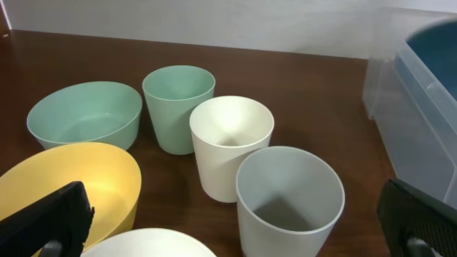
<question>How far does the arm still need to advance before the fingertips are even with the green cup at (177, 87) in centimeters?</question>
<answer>Roughly 26.4 cm</answer>
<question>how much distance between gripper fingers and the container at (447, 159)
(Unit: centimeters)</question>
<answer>Roughly 19.6 cm</answer>
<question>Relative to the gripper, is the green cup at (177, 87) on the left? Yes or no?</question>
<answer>Yes</answer>
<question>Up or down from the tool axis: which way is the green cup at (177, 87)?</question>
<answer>Down</answer>
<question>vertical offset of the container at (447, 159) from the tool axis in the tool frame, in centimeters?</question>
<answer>Down 6.9 cm</answer>
